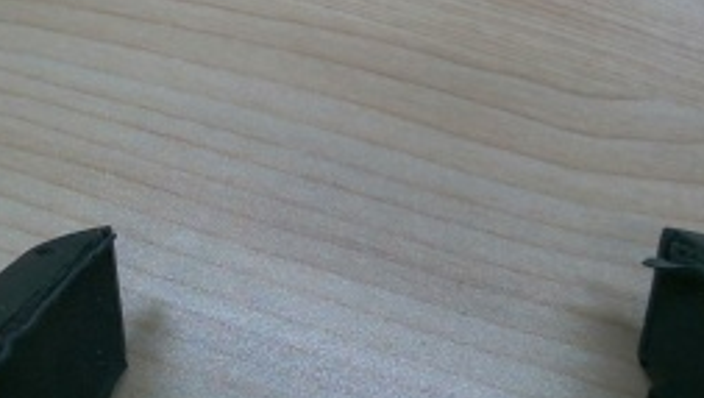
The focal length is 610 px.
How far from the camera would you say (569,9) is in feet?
0.455

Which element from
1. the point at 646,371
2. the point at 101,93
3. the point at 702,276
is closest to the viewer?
the point at 702,276

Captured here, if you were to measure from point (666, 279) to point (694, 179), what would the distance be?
0.046 metres

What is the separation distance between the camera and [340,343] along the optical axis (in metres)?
0.100

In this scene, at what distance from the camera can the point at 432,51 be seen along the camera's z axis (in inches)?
5.17

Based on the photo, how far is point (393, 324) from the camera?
102mm

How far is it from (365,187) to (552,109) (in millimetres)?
42

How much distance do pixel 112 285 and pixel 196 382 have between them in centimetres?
2.5

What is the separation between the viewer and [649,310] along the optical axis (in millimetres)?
84

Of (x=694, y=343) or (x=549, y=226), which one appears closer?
(x=694, y=343)

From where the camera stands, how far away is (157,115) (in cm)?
12.1

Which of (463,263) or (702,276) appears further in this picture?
(463,263)

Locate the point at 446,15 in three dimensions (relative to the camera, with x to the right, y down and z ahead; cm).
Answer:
(2.1, -4.1, 13.7)

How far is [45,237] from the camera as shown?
0.107 metres

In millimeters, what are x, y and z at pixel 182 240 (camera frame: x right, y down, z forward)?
(-31, 8, 108)

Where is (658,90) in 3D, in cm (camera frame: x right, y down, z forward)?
(6.3, -2.2, 12.8)

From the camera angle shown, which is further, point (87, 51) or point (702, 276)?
point (87, 51)

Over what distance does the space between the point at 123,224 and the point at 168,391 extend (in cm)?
3.2

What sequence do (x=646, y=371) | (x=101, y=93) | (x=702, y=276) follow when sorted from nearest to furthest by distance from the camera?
(x=702, y=276), (x=646, y=371), (x=101, y=93)

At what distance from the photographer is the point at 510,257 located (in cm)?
10.9

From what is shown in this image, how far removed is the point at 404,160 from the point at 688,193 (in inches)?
2.11

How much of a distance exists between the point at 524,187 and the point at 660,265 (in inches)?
1.45

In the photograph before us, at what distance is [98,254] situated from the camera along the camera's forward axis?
76 millimetres
